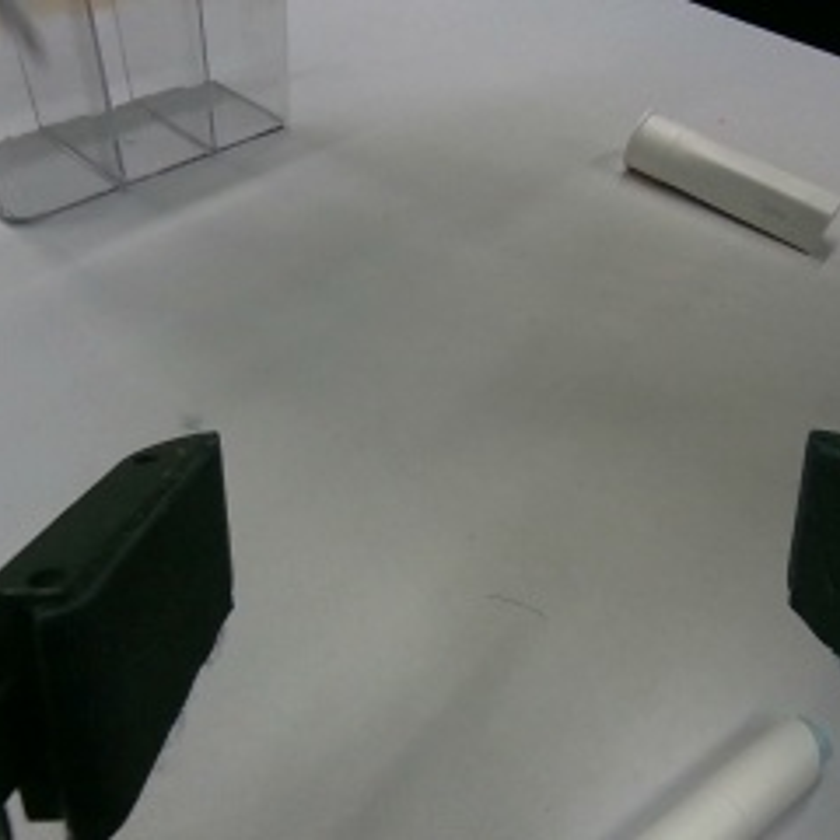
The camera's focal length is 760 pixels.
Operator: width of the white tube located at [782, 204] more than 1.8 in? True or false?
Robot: False
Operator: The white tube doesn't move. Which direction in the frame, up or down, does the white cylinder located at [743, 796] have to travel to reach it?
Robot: up
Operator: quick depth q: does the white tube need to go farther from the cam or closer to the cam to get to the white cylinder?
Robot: closer
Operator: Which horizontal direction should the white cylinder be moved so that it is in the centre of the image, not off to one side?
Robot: left
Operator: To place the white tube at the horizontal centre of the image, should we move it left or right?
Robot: left
